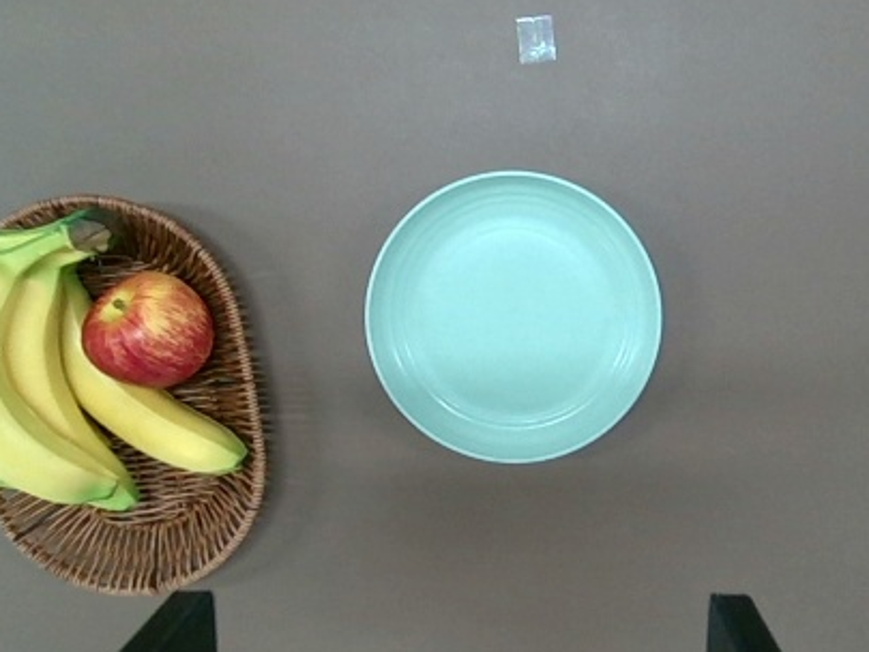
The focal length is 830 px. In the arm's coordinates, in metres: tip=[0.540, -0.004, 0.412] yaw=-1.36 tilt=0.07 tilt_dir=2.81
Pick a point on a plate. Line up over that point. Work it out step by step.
Plate: at (513, 288)
Going straight down, the gripper lands at: (525, 296)
Gap right in the picture ≈ -0.008 m
Gap up in the picture ≈ 0.006 m
Picture right, in the arm's axes = (cos(yaw), sin(yaw)) = (cos(-1.36), sin(-1.36)) = (0.209, -0.978)
Picture up, in the arm's axes = (-sin(yaw), cos(yaw)) = (0.978, 0.209)
Move = gap right · picture right + gap up · picture up = -0.008 · (0.209, -0.978) + 0.006 · (0.978, 0.209) = (0.004, 0.009) m
Target = tip + move = (0.540, -0.004) + (0.004, 0.009) = (0.544, 0.005) m
Length of the move = √(0.004² + 0.009²) = 0.010 m
Lined up already (within 0.02 m)? 0.010 < 0.02, so yes
